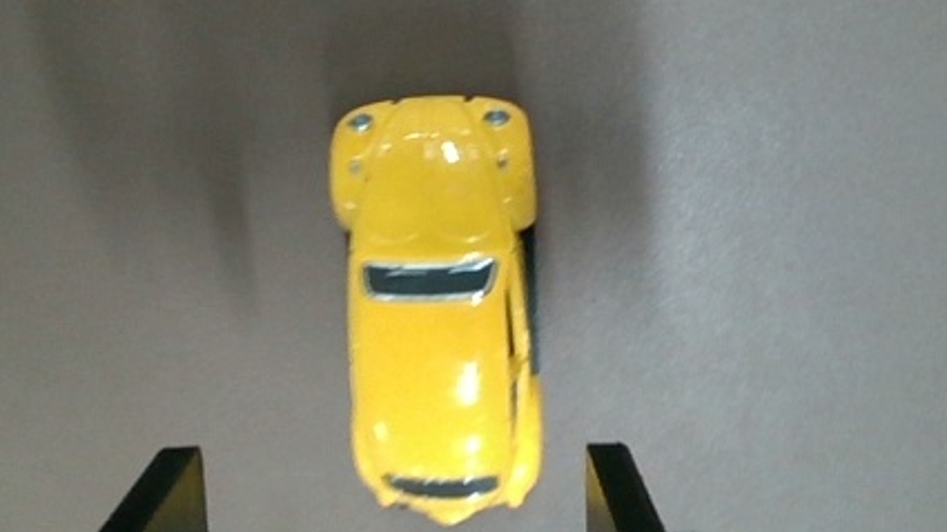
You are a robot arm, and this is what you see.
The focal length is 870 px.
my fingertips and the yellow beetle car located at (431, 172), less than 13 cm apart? Yes.
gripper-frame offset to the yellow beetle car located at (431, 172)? 0.7 cm to the right, then 5.6 cm up, then 1.1 cm forward.
